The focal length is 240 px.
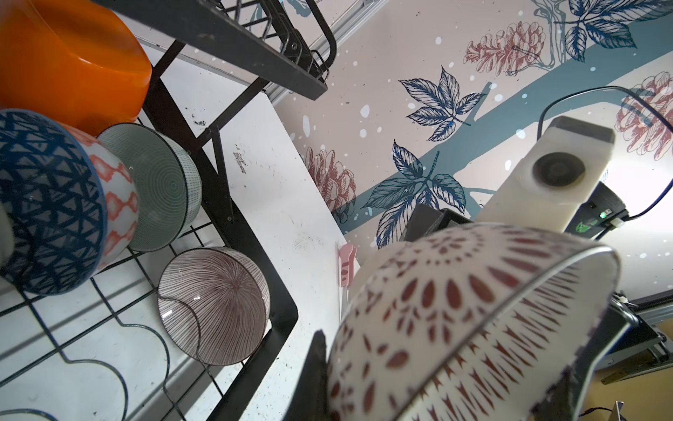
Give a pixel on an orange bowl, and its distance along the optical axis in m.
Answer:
(73, 61), 0.194 m

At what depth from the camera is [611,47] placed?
0.53m

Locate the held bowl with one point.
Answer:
[455,328]

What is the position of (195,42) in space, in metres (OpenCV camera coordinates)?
(-0.059, -0.063, 0.099)

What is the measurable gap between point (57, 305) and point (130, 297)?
1.92 inches

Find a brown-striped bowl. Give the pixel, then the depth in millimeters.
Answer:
(215, 302), 265 millimeters

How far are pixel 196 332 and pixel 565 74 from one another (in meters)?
0.86

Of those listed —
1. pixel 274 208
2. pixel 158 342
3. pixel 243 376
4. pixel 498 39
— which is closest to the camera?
pixel 158 342

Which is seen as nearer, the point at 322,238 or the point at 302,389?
the point at 302,389

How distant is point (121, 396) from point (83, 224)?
0.478 feet

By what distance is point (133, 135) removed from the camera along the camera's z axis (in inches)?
8.55

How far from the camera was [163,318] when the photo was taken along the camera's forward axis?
238 millimetres

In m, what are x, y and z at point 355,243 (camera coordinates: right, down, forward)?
(0.068, 0.122, 0.815)

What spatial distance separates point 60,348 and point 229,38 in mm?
246

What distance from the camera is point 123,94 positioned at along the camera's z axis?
0.776 ft

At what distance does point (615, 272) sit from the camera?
0.08m

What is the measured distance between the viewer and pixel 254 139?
1.847ft

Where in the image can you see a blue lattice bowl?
[47,204]

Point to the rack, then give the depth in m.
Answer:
[280,328], 0.329 m

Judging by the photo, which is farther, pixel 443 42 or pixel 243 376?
pixel 443 42

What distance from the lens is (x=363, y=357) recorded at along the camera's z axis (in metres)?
0.06

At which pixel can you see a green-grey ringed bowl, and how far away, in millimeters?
[164,186], 226 millimeters

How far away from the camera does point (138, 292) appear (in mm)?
238
